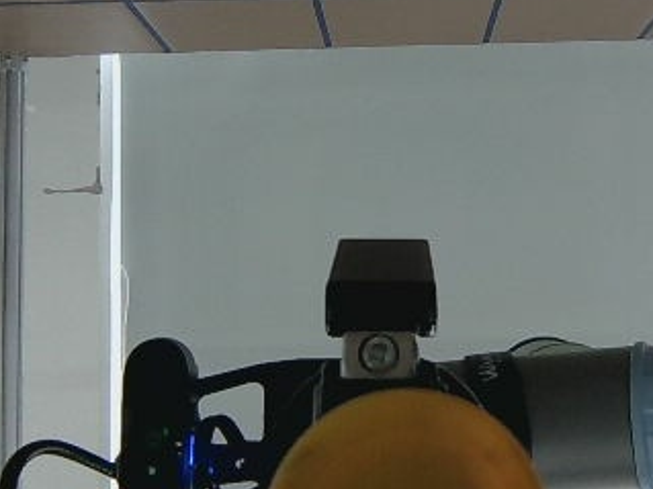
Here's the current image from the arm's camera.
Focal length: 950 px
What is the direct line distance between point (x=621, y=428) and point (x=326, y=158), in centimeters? roughly 207.7 centimeters
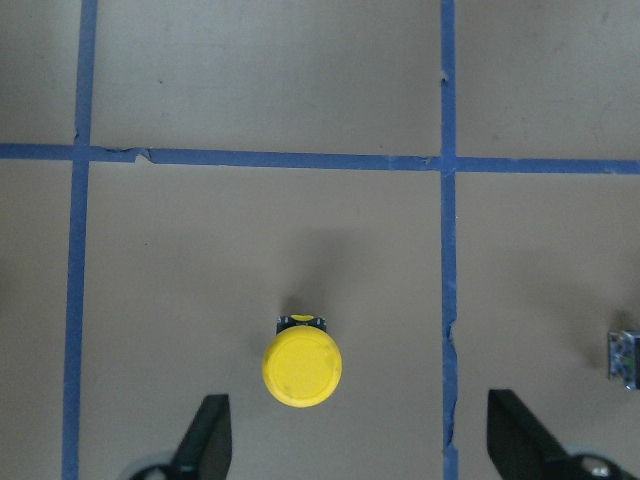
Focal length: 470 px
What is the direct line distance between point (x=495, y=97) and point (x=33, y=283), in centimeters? roughly 32.7 centimeters
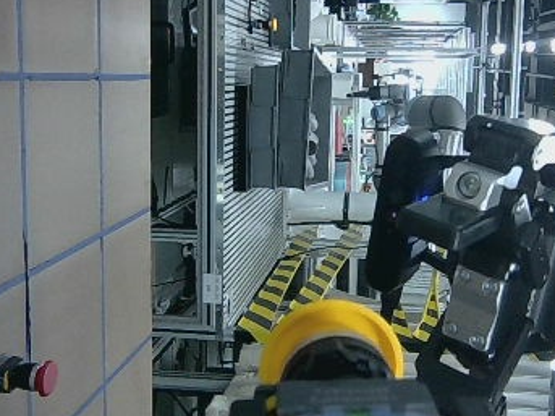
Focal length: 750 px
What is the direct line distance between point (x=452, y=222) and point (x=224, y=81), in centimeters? roughly 176.1 centimeters
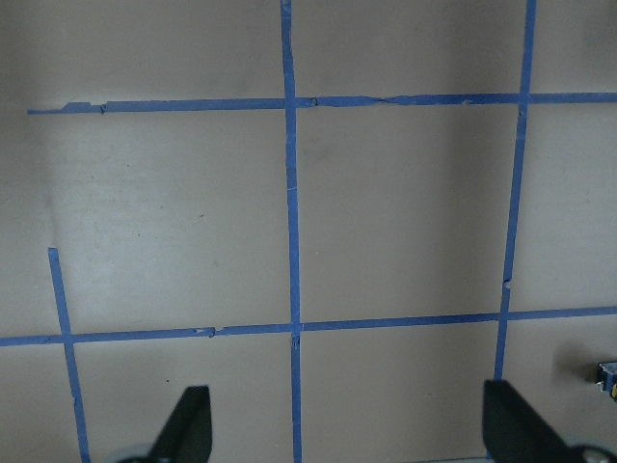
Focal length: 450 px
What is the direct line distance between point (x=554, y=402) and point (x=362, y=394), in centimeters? roughly 24.2 centimeters
